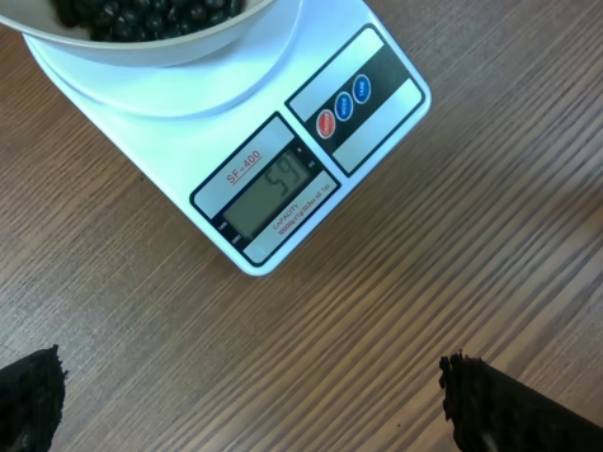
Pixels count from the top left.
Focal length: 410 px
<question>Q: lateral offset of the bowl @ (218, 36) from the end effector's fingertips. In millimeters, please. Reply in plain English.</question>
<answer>The sideways correction needed to align the end effector with the bowl @ (218, 36) is 15 millimeters to the left.</answer>
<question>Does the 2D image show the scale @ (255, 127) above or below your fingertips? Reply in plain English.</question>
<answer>In the 2D image, the scale @ (255, 127) is above the fingertips.</answer>
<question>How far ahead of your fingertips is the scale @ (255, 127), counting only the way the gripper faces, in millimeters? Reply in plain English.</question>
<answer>Looking down the gripper's axis, the fingertips are behind the scale @ (255, 127) by 151 millimeters.</answer>
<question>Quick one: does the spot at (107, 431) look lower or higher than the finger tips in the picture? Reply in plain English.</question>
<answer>In the picture, the spot at (107, 431) appears lower than the finger tips.</answer>
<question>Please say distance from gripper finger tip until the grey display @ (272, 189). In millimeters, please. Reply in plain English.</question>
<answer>The straight-line distance between the gripper tips and the grey display @ (272, 189) is 142 millimeters.</answer>
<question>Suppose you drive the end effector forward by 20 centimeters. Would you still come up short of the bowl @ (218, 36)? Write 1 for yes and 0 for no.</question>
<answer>0</answer>
